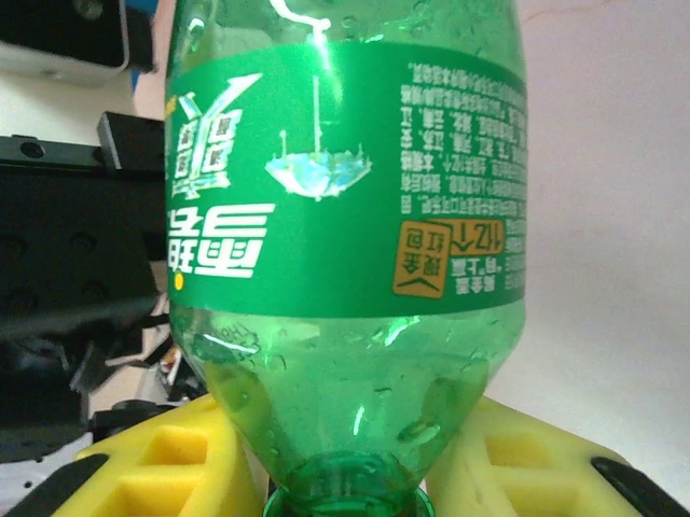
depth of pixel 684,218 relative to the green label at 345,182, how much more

14.6cm

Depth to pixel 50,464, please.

34.8cm

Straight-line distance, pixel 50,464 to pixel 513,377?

37.1cm

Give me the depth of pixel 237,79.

5.5cm

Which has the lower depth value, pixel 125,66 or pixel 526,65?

pixel 125,66

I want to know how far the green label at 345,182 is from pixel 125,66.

14.5cm

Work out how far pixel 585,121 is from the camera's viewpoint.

23.9cm

